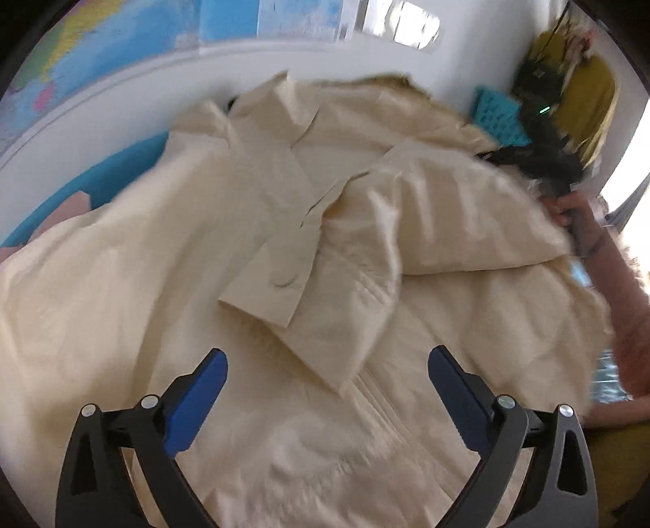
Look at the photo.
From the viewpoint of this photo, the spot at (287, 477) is ninety-six millimetres away.
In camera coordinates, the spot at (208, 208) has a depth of one hundred seventy-six millimetres.
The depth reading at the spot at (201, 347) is one hundred twenty-eight millimetres.
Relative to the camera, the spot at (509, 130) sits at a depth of five hundred twenty-three millimetres.
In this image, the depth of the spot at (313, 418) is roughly one hundred seventeen millimetres.
